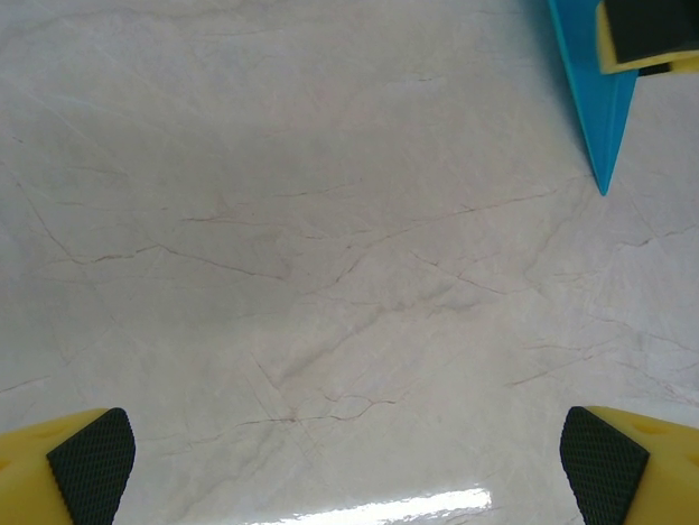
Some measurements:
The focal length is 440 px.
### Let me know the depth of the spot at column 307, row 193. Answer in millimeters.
226 millimeters

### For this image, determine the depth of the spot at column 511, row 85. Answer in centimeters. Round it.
27 centimeters

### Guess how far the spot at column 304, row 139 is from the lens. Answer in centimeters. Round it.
23 centimeters

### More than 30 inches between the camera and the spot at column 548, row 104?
no

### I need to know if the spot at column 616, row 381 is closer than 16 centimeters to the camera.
no

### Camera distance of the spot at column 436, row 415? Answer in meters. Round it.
0.23 meters

